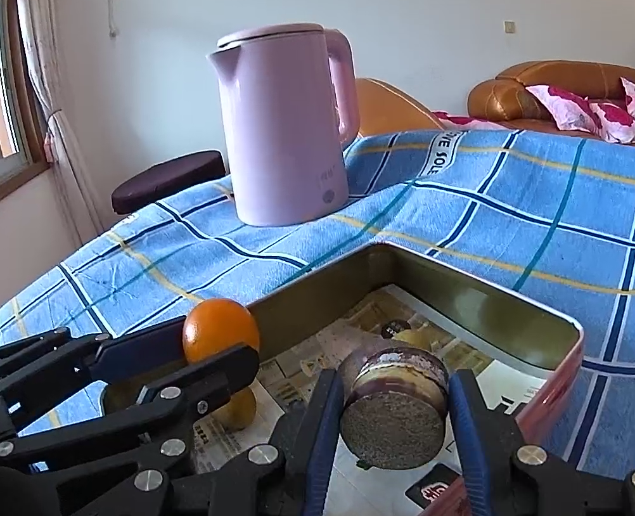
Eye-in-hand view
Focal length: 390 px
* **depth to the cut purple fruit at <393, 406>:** 0.1 m
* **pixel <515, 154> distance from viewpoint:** 0.4 m
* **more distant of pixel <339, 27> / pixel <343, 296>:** pixel <339, 27>
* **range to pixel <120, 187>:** 1.8 m
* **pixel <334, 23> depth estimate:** 2.0 m
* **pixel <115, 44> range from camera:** 1.8 m
